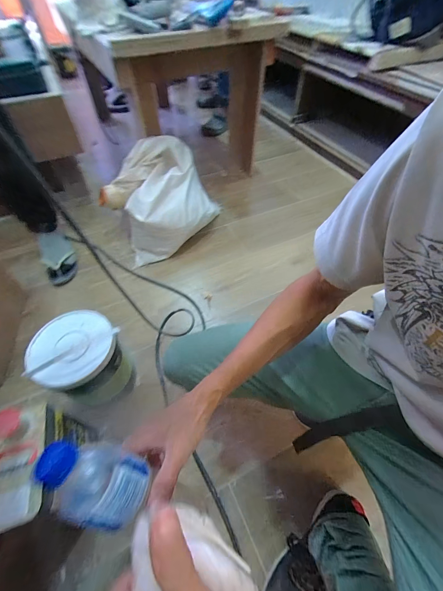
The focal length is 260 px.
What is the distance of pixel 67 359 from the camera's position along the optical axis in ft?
1.759

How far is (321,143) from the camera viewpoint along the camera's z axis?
1521 mm

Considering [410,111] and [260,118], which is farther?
[260,118]

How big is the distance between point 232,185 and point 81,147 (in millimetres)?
729

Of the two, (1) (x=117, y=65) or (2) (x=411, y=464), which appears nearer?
(2) (x=411, y=464)

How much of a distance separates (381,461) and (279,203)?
1095 millimetres

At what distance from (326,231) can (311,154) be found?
1.448 m

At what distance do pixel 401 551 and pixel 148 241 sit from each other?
0.948 meters

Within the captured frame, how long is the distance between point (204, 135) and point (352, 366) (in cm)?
160.7

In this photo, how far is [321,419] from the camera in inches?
15.38

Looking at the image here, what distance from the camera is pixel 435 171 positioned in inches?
6.95

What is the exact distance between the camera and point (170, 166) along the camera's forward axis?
0.968 meters

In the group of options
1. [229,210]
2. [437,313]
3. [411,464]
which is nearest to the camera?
[437,313]

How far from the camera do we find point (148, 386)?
699 mm

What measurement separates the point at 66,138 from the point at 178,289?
893 mm

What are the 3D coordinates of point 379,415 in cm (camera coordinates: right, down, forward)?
(21.6, 16.4, 35.3)

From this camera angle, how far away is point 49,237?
0.986m

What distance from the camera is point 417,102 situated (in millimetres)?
1226

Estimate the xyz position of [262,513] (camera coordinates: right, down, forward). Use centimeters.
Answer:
(8.7, 46.1, 54.7)

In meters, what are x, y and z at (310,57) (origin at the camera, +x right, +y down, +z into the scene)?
(0.451, -1.208, 1.308)

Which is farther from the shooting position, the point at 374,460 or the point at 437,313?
the point at 374,460

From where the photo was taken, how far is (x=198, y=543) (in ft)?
0.567

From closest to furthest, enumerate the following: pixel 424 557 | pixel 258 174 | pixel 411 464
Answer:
pixel 424 557 → pixel 411 464 → pixel 258 174
